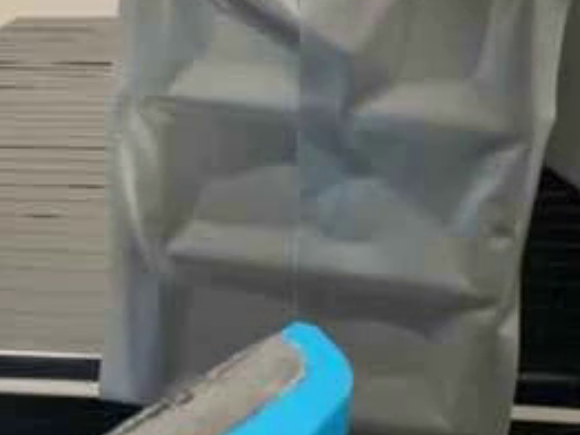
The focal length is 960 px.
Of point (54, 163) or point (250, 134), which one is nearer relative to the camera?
point (250, 134)

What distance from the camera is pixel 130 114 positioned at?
199 millimetres

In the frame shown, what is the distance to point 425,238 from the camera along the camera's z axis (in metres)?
0.203

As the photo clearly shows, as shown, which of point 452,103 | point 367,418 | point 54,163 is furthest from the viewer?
point 54,163

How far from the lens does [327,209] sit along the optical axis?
20.2cm

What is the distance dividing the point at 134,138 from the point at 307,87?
0.125ft

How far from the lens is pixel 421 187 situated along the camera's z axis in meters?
0.198

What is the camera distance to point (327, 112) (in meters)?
0.194

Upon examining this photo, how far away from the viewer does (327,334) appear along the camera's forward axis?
0.703ft

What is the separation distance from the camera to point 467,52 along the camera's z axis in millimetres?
187

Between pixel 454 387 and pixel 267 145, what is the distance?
2.70 inches

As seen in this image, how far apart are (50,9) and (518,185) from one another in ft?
2.448

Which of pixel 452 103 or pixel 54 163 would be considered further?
pixel 54 163

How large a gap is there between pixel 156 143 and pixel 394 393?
77mm

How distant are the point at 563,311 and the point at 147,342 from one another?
12.1cm

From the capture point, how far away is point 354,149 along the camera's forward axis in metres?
0.197

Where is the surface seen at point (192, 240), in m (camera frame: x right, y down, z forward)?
(-0.021, 0.005, 0.208)

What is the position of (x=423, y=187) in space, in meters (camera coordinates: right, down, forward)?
(0.027, -0.006, 0.198)

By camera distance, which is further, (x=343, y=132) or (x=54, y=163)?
(x=54, y=163)

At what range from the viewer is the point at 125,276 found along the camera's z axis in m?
0.214

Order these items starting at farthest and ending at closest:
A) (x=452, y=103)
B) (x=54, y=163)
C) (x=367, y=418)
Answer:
(x=54, y=163), (x=367, y=418), (x=452, y=103)

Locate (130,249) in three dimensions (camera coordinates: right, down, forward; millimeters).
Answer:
(-35, 7, 211)
